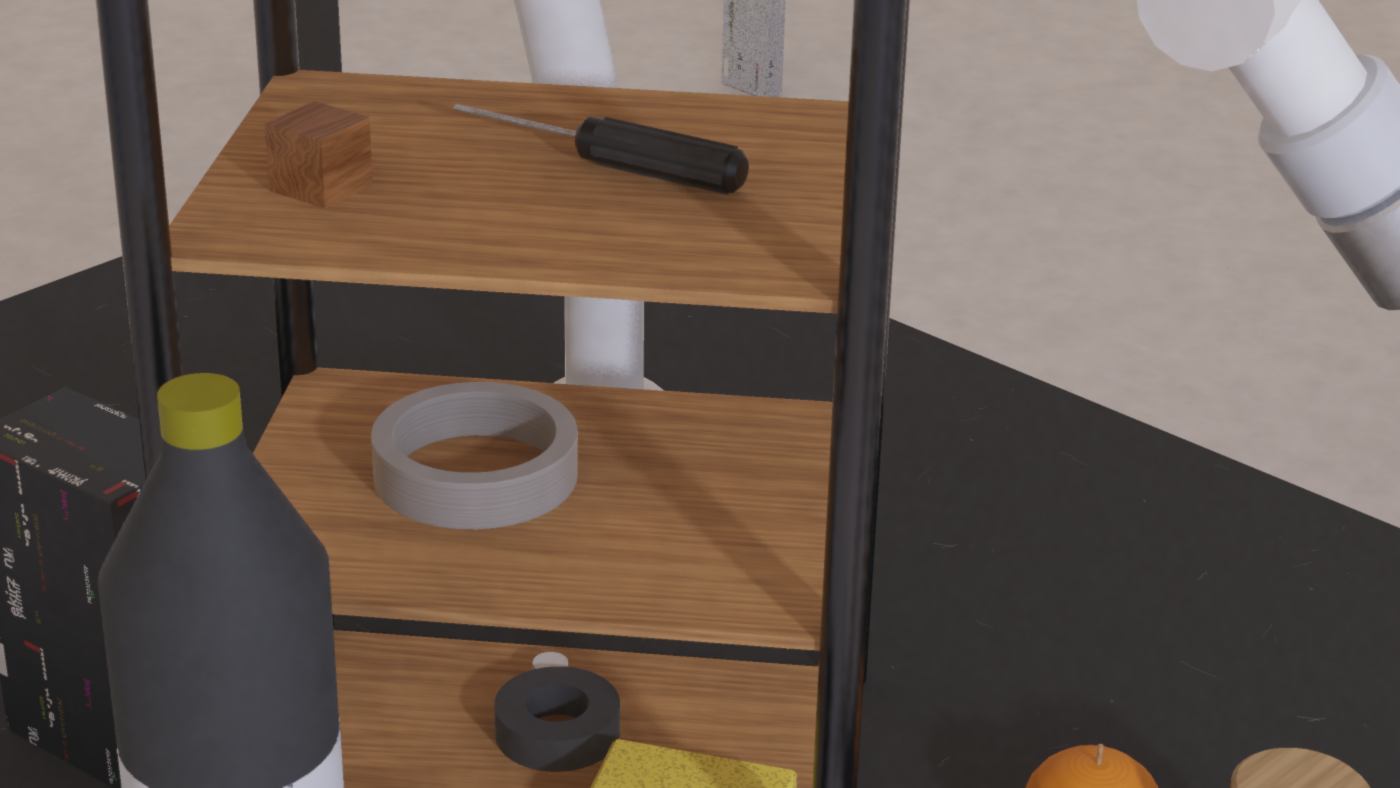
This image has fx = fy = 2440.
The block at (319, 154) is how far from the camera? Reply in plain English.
The depth of the block at (319, 154) is 1009 mm.
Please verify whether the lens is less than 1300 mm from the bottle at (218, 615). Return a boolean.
True
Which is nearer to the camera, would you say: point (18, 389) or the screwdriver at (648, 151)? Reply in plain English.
Of point (18, 389) and the screwdriver at (648, 151), the one in front from the camera's view is the screwdriver at (648, 151).
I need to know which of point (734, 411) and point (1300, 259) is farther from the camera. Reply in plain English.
As for point (734, 411) and point (1300, 259), the farther away is point (1300, 259).
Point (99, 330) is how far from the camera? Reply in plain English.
In camera coordinates, point (99, 330) has a depth of 1622 mm.
